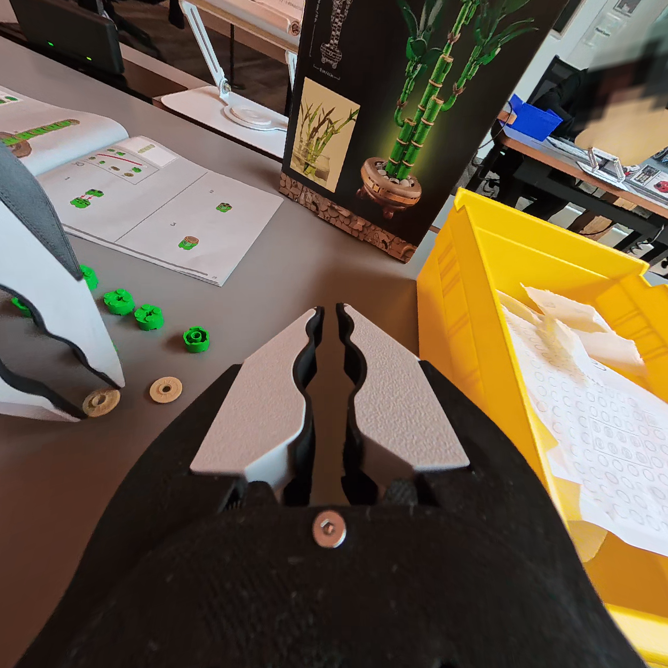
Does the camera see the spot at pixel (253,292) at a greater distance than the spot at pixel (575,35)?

nope

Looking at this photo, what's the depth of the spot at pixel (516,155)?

It's about 144.9 cm away.

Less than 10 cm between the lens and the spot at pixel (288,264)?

nope

